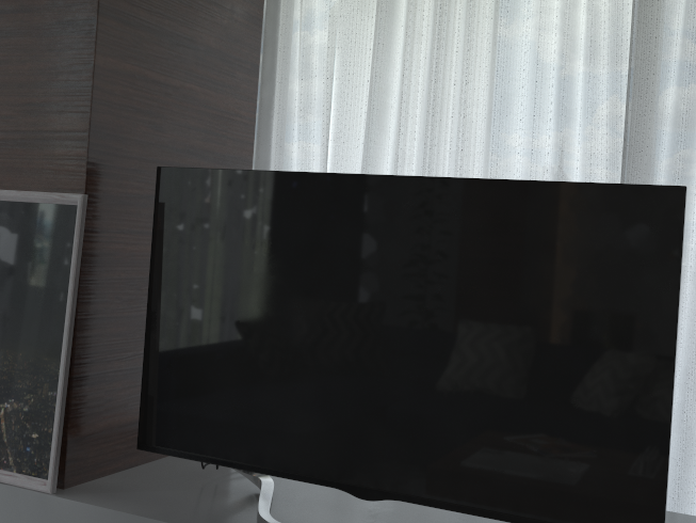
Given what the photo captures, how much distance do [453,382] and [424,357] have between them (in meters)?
0.08

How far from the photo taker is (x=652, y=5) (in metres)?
3.12

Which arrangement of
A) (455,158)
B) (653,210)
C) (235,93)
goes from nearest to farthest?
1. (653,210)
2. (235,93)
3. (455,158)

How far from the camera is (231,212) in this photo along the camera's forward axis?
223cm

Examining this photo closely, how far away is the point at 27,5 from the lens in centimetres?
230

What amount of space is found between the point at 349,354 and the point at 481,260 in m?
0.37

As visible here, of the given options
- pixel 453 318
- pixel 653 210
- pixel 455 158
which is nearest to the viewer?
pixel 653 210

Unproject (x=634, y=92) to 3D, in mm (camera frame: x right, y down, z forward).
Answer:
(953, -563, 3145)

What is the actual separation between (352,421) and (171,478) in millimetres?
587

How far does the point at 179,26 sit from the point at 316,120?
1.19 m

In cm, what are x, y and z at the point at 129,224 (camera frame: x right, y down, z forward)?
(-56, -9, 239)

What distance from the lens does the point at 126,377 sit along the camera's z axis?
7.97ft

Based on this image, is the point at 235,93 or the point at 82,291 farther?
the point at 235,93

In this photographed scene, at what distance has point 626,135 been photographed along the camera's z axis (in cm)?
316

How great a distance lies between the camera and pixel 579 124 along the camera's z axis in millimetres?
3272

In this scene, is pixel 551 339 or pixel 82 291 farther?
pixel 82 291

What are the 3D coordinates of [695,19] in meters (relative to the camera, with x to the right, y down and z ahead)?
(1.11, -0.77, 3.01)

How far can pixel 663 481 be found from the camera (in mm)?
1844

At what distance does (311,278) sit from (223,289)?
9.3 inches

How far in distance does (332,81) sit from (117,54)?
143 centimetres

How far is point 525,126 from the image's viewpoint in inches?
132

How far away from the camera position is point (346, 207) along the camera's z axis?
2112 mm

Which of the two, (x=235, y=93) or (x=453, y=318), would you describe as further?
(x=235, y=93)
